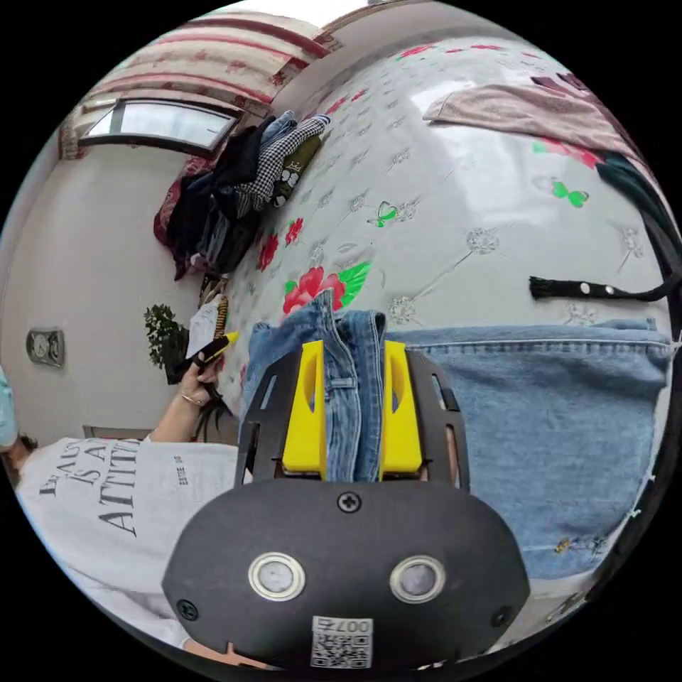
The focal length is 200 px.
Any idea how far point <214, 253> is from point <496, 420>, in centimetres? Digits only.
100.2

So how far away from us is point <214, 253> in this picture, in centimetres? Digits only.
70.4

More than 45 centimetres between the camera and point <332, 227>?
no

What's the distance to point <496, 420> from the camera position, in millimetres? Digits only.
125

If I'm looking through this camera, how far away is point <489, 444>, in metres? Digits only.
0.125

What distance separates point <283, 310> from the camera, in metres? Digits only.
0.389

